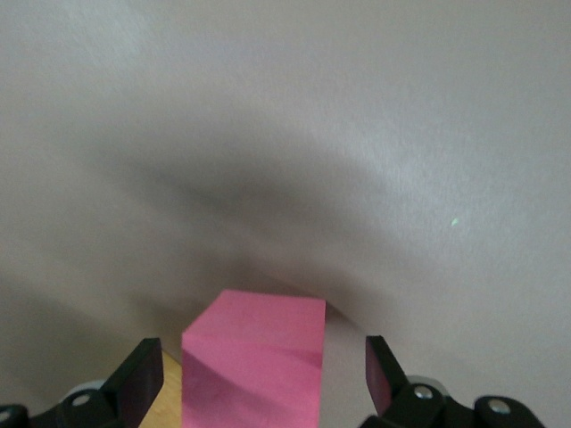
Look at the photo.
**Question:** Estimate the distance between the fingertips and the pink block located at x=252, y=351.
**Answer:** approx 0.031 metres

